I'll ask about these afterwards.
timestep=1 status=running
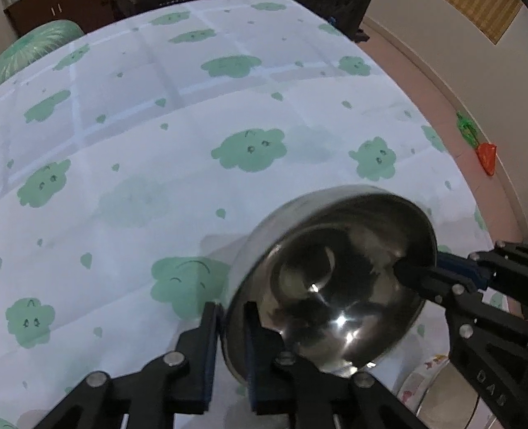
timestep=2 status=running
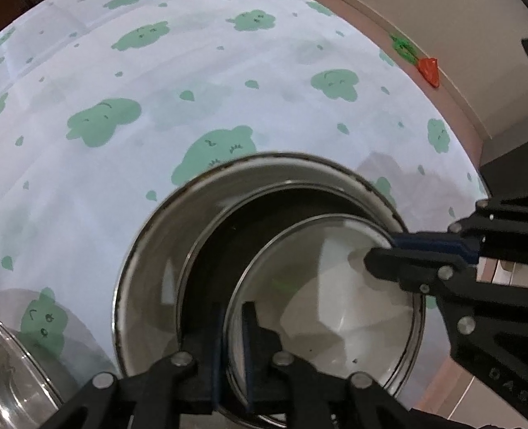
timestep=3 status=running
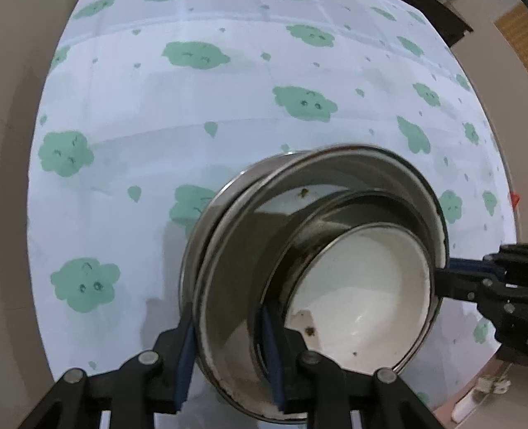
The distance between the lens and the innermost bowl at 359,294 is 15.8 centimetres.
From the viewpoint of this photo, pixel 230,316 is 11.4 centimetres away.
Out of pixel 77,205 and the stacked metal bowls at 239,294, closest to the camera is the stacked metal bowls at 239,294.
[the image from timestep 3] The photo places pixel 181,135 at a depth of 20.4 centimetres.
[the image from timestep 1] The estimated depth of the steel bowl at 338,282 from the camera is 15.7 centimetres.
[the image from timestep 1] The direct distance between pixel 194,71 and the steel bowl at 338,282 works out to 26.2 centimetres.
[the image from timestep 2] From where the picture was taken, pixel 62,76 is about 17.2 centimetres away.
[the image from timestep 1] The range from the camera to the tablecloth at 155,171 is 19.9 centimetres.
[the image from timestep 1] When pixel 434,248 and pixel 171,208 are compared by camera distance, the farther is pixel 171,208.
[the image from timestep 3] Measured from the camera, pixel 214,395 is 17.1 centimetres away.
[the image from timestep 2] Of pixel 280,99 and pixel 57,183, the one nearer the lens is pixel 57,183.
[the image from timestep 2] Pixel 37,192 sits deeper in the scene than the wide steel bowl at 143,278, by 4.4 centimetres.
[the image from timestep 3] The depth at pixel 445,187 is 28.3 centimetres.
